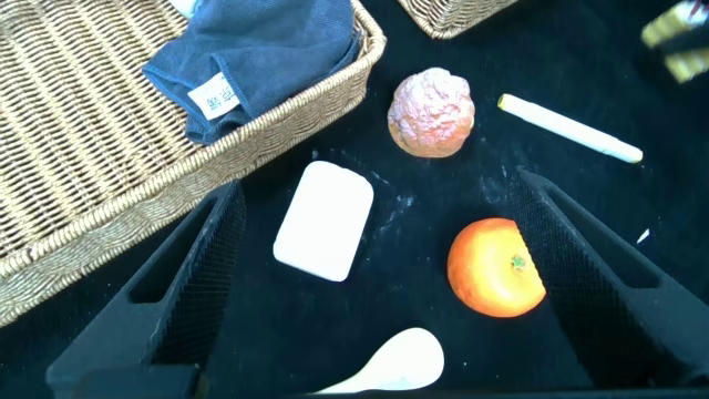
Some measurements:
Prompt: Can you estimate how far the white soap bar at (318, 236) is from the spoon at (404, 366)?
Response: 11.5 cm.

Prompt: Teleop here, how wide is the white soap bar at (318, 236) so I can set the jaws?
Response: 5.9 cm.

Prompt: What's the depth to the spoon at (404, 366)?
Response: 26.2 cm.

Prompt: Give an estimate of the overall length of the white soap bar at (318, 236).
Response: 8.4 cm.

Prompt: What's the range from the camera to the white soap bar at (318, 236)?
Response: 26.8 cm.

